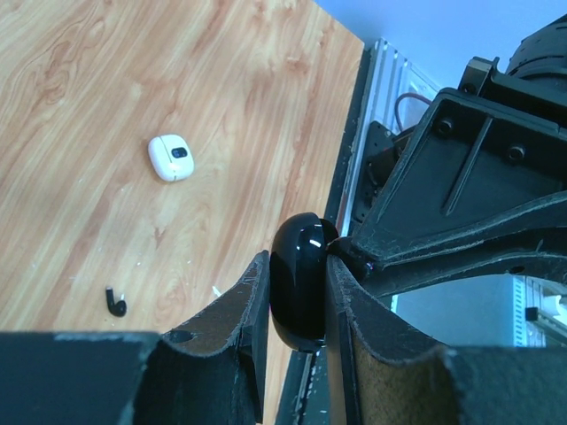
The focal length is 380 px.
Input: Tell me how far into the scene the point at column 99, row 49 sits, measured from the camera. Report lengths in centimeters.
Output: Looks like 45.4cm.
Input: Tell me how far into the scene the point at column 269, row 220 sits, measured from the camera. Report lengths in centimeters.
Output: Looks like 51.4cm.
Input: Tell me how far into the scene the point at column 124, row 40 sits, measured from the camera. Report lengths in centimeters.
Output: Looks like 47.3cm.
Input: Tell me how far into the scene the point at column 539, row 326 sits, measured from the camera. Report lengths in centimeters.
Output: Looks like 78.1cm.
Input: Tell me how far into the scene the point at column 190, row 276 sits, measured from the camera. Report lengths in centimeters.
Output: Looks like 43.9cm.
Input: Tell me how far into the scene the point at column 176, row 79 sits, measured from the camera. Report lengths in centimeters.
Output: Looks like 49.7cm.
